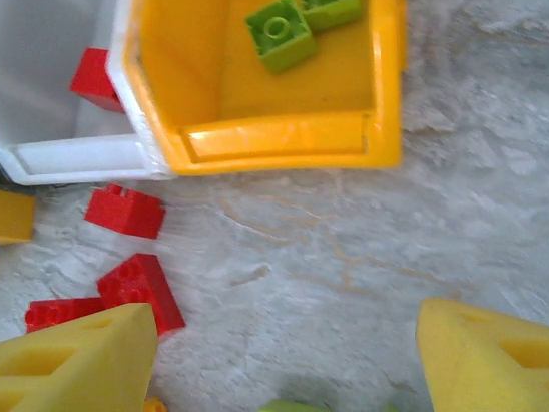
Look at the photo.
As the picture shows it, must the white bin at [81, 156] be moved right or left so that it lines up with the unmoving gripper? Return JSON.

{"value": "right"}

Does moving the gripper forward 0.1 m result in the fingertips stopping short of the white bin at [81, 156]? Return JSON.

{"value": true}

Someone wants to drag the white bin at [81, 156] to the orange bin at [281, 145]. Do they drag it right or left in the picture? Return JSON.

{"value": "right"}

